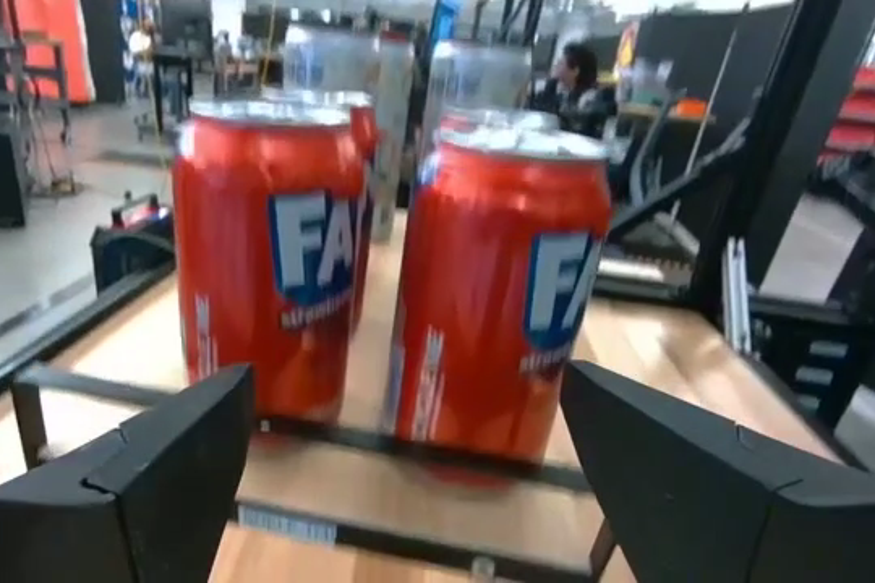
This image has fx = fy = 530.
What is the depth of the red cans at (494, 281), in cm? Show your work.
Real size ≈ 6.0 cm
Edge pixels: (402, 260), (585, 303)
Apparent size = √((585 − 402)² + (303 − 260)²) = 188 px
Depth = focal length × real size / apparent size = 530 × 6.0 / 188 = 16.9 cm
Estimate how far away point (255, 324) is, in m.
0.18
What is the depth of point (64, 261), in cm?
275.1
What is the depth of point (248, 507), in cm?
17.4
